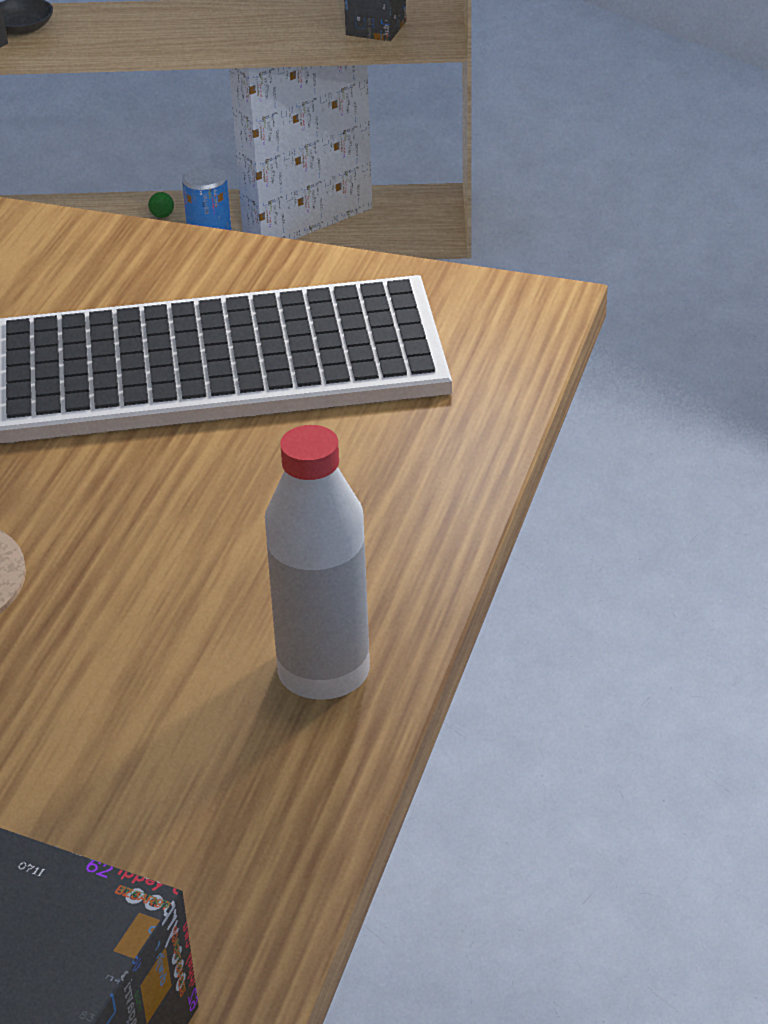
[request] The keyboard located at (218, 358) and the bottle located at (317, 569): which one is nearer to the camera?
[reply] The bottle.
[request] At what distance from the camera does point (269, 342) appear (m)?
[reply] 1.35 metres.
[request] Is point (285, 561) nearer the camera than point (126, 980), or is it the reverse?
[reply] Point (126, 980).
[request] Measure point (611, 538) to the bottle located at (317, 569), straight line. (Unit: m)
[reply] 1.46 metres.
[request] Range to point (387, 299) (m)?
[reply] 1.39 metres.
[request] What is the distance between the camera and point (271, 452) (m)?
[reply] 1.29 metres.
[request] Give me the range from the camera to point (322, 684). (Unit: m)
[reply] 1.10 metres.
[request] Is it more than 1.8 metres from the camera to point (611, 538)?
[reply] Yes.
